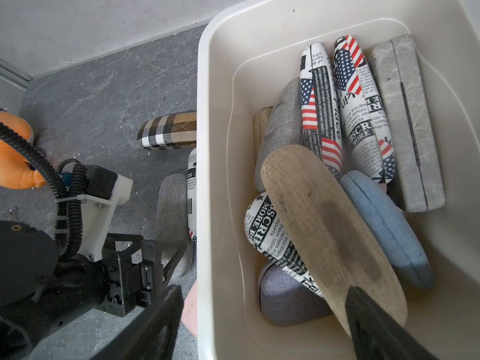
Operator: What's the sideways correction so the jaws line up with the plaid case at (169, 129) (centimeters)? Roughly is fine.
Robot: left: 18
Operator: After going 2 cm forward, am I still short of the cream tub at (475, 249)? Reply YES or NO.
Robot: YES
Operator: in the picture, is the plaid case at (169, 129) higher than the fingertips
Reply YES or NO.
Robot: YES
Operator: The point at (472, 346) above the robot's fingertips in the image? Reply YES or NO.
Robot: NO
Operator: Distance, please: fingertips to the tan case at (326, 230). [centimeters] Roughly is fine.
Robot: 7
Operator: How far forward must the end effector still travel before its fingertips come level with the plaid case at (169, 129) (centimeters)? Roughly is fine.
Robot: 31
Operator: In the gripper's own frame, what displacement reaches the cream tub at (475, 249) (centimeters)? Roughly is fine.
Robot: right: 17, down: 3, forward: 6
